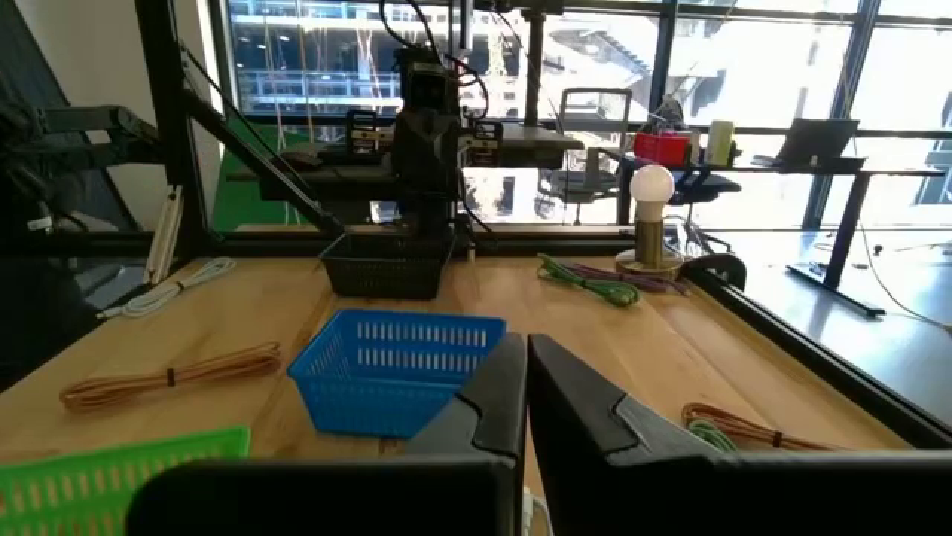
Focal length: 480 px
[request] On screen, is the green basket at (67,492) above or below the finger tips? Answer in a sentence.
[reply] In the shot, the green basket at (67,492) is below the finger tips.
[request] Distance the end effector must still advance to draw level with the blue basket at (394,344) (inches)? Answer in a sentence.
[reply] Along the gripper's pointing direction, the blue basket at (394,344) lies ahead of the fingertips by 11.5 inches.
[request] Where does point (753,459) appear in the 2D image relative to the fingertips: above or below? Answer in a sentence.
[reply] In the 2D image, point (753,459) is below the fingertips.
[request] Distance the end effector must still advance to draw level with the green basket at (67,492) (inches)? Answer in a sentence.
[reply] Along the gripper's pointing direction, the green basket at (67,492) lies ahead of the fingertips by 3.9 inches.
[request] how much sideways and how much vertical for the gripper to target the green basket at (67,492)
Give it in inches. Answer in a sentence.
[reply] To aim the arm at the green basket at (67,492), jog it 9.2 inches left and 5.7 inches down.
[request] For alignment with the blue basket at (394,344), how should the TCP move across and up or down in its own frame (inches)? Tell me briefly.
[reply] Go 3.7 inches left and 6.4 inches down.
